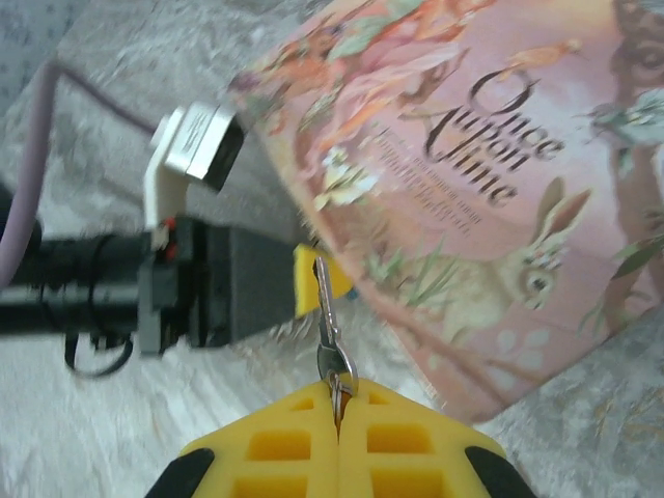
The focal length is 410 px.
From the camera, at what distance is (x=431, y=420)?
0.235ft

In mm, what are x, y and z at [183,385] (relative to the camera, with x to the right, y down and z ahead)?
(-109, 98, 292)

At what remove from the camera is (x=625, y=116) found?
0.17 m

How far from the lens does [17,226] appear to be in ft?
0.55

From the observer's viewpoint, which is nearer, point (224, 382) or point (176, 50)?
point (224, 382)

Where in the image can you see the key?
(329, 311)

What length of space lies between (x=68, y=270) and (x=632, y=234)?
0.822 feet

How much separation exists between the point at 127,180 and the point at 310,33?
25.4cm

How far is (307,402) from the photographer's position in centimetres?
8.2

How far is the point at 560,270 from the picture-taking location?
0.16 m

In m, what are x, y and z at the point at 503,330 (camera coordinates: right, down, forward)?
(0.067, 0.032, 0.159)

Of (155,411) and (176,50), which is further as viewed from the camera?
(176,50)

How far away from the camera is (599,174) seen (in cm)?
16.1

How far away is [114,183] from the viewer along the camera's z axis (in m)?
0.41

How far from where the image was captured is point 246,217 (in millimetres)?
330

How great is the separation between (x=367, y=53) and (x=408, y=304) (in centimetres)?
14.7

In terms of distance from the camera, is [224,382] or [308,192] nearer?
[308,192]

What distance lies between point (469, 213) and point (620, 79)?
0.09 metres
